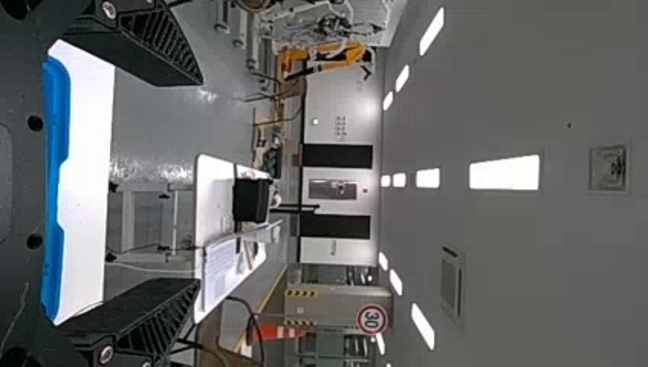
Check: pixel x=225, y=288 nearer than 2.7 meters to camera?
yes

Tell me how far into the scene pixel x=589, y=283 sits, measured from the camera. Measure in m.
approximately 1.94 meters

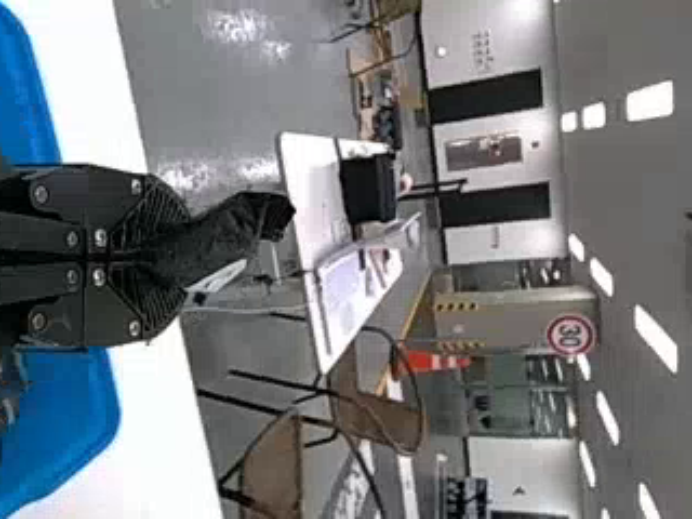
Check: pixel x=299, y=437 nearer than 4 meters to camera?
yes

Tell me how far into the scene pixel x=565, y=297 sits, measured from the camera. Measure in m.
approximately 7.19 meters

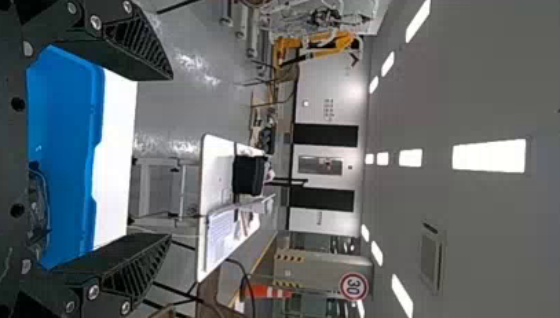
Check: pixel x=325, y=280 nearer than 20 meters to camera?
yes

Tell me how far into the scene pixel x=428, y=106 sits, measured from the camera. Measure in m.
approximately 4.24 meters

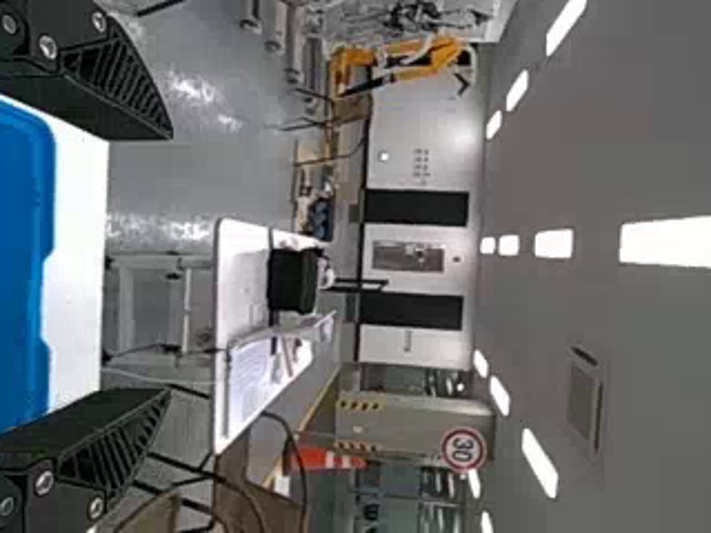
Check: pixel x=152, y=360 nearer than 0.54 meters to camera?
no

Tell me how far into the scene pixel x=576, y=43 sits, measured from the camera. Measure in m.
approximately 4.53 meters

